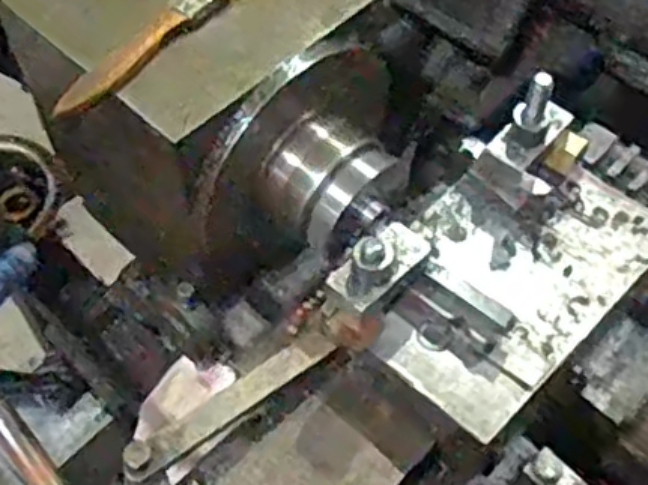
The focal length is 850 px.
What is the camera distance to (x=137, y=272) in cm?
69.2

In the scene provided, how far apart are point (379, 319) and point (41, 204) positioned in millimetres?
367

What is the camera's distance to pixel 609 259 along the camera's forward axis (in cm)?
49.5

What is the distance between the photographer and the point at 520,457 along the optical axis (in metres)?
0.496

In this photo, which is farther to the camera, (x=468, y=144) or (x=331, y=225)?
(x=468, y=144)

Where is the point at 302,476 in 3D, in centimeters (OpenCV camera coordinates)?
(-1.2, 12.6, 46.5)

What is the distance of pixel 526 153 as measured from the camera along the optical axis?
1.611ft

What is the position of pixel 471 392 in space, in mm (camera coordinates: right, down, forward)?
(75, 77, 450)

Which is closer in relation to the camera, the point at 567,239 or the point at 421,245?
the point at 421,245

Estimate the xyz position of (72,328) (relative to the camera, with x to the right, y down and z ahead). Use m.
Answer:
(-0.213, 0.073, 0.712)

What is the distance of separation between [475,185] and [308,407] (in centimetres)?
16.5

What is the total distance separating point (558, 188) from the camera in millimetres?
516

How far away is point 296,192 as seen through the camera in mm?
470

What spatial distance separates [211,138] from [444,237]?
155 mm

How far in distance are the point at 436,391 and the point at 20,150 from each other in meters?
0.463

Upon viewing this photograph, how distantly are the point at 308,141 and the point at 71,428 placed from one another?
0.371 metres

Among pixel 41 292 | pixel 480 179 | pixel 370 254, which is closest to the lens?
pixel 370 254

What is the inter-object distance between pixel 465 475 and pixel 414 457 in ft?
0.107

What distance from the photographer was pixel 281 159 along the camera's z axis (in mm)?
469

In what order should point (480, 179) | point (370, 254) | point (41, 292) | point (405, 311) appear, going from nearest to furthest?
point (370, 254) < point (405, 311) < point (480, 179) < point (41, 292)

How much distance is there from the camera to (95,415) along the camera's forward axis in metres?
0.697

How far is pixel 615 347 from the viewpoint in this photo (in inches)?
20.56

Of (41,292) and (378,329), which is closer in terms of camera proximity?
(378,329)
